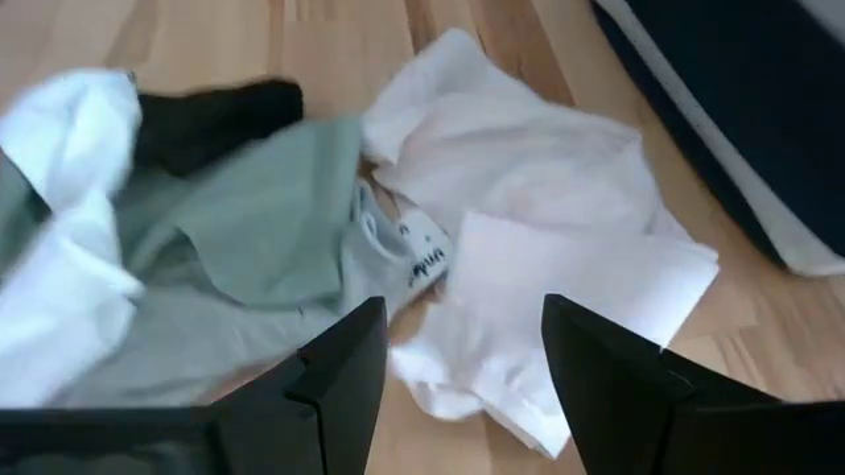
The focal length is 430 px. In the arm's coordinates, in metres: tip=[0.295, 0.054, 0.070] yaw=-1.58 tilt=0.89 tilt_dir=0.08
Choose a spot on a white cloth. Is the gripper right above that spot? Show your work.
White cloth: pixel (555, 198)
Spot straight below the gripper: (476, 373)
Error right in the image ≈ 0.040 m
Error up in the image ≈ 0.080 m
Image right, in the arm's axes = (cos(yaw), sin(yaw)) = (cos(-1.58), sin(-1.58)) = (-0.009, -1.000)
Image up, in the arm's axes = (-sin(yaw), cos(yaw)) = (1.000, -0.009)
Move = error right × image right + error up × image up = 0.040 × (-0.009, -1.000) + 0.080 × (1.000, -0.009) = (0.080, -0.041) m
New position = tip + move = (0.295, 0.054) + (0.080, -0.041) = (0.375, 0.013) m
Distance to move = √(0.080² + (-0.041)²) = 0.090 m
Lined up (within 0.02 m)? 0.090 ≥ 0.02, so no
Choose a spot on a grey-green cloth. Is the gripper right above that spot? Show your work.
Grey-green cloth: pixel (252, 251)
Spot straight below the gripper: (476, 373)
Error right in the image ≈ -0.096 m
Error up in the image ≈ 0.051 m
Image right, in the arm's axes = (cos(yaw), sin(yaw)) = (cos(-1.58), sin(-1.58)) = (-0.009, -1.000)
Image up, in the arm's axes = (-sin(yaw), cos(yaw)) = (1.000, -0.009)
Move = error right × image right + error up × image up = -0.096 × (-0.009, -1.000) + 0.051 × (1.000, -0.009) = (0.052, 0.096) m
New position = tip + move = (0.295, 0.054) + (0.052, 0.096) = (0.347, 0.150) m
Distance to move = √(0.052² + 0.096²) = 0.109 m
Lined up (within 0.02 m)? 0.109 ≥ 0.02, so no
